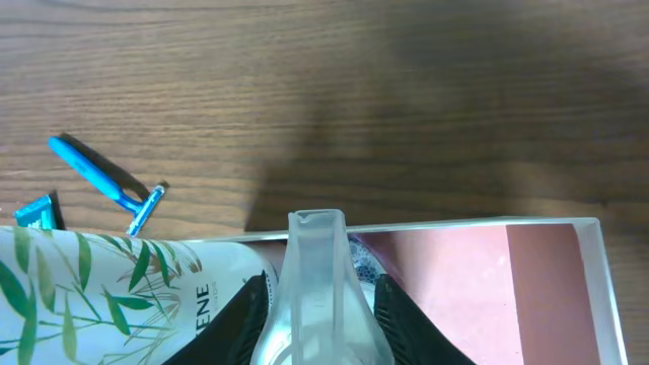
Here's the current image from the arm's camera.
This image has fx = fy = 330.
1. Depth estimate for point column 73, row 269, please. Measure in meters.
The camera is 0.064 meters from point column 73, row 269.
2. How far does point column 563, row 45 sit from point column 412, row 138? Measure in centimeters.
About 12.6 centimeters.
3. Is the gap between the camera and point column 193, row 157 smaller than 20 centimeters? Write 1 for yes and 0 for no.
0
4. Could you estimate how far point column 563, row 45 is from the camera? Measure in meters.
0.233 meters, roughly.
